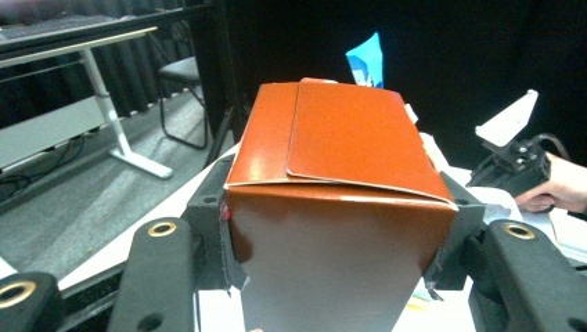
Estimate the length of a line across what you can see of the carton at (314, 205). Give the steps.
True size ~ 5.4 cm
Edge pixels: (229, 207), (455, 204)
Size in pixels = sqrt((455 - 229)**2 + (207 - 204)**2) = 226 px
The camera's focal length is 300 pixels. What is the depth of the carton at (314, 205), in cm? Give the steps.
Depth = focal length * true size / size in pixels = 300 * 5.4 / 226 = 7.2 cm
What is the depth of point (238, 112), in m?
1.62
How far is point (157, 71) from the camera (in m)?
2.31
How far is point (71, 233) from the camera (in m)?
1.31
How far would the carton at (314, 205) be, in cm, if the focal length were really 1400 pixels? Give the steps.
Depth = focal length * true size / size in pixels = 1400 * 5.4 / 226 = 33.5 cm
